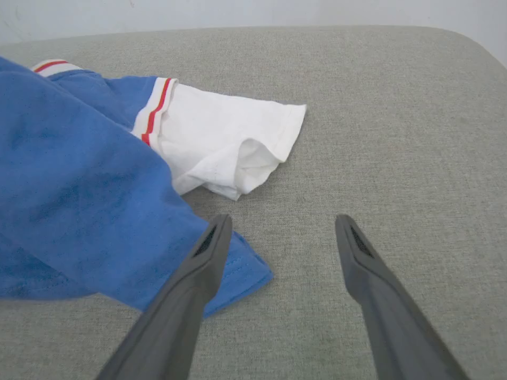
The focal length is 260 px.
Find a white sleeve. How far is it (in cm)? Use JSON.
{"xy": [228, 150], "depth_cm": 16.3}
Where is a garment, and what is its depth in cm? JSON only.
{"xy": [72, 224], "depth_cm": 13.2}
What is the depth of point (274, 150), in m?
0.20
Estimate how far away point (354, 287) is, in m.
0.09
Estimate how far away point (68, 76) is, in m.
0.21
